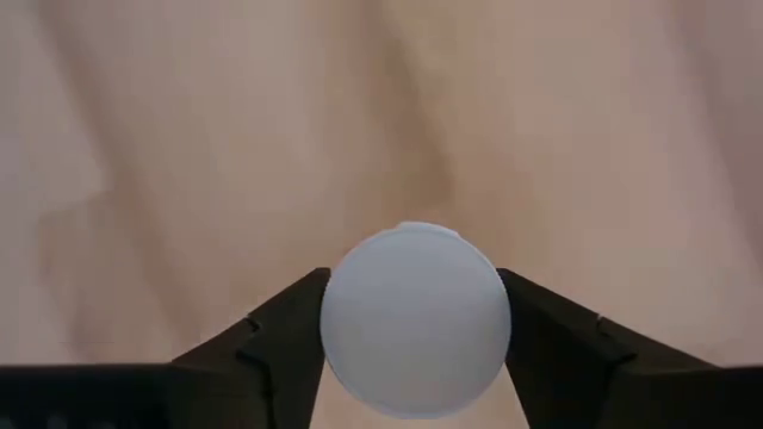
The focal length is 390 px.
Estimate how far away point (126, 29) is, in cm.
16.7
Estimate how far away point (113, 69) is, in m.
0.167
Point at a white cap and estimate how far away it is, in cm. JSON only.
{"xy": [417, 311], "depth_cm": 9.0}
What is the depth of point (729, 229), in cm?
17.1
